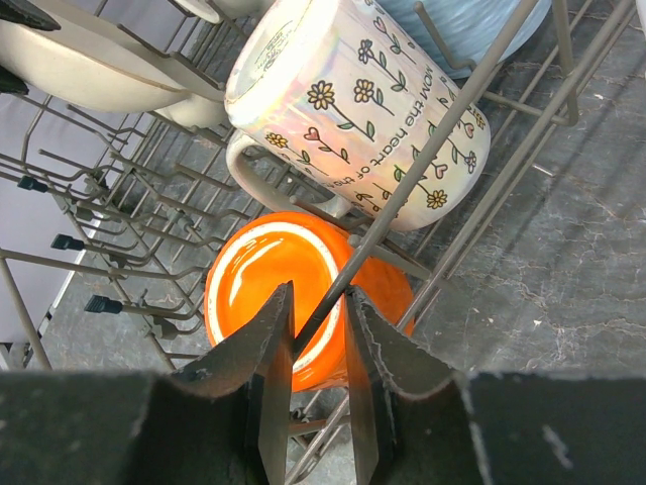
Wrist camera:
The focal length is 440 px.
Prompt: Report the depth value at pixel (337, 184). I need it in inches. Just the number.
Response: 8.8

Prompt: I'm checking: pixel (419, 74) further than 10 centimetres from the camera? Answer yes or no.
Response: yes

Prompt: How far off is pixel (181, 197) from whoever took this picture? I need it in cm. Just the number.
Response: 45.2

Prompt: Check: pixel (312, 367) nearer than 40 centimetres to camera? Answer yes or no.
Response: yes

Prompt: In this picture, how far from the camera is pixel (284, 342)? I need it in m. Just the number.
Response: 0.094

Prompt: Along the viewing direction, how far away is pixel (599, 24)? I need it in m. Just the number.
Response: 0.270

